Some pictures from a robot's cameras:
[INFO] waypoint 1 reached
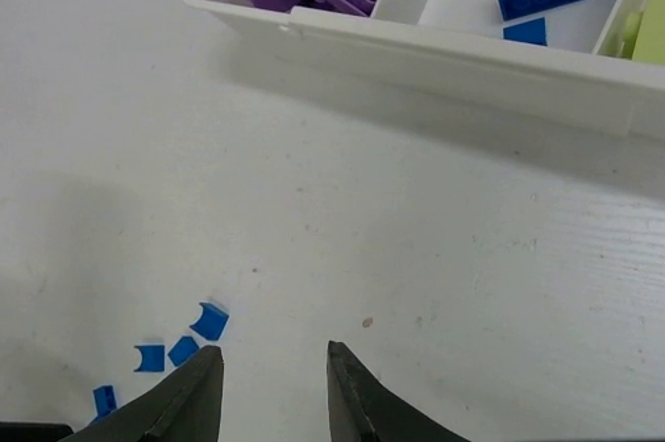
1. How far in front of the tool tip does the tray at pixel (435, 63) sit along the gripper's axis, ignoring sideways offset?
107 mm
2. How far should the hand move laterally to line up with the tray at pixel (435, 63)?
right: 59 mm
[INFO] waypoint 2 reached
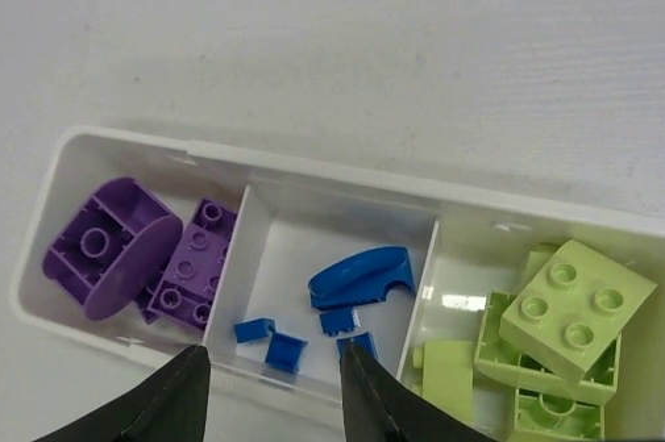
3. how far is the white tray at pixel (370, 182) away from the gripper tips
87 mm
